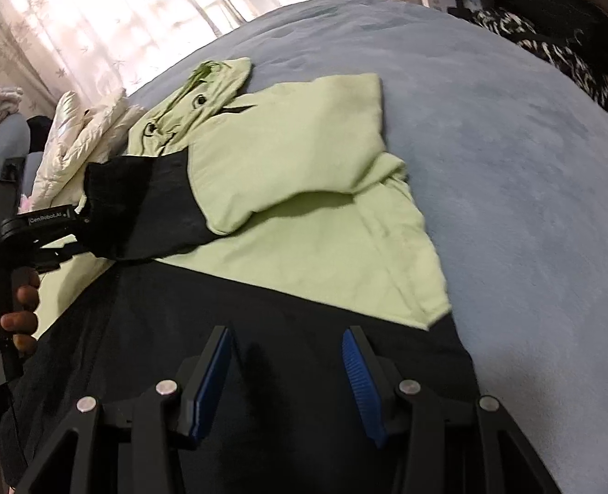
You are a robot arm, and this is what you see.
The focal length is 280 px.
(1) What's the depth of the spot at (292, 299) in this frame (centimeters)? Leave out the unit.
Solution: 15.1
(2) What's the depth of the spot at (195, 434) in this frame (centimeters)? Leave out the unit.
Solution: 5.8
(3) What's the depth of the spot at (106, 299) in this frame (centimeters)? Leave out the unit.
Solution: 21.9
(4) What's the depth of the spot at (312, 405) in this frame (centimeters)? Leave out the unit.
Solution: 11.1
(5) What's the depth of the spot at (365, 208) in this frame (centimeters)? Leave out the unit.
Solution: 17.3
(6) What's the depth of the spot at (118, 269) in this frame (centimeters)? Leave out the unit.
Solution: 23.8
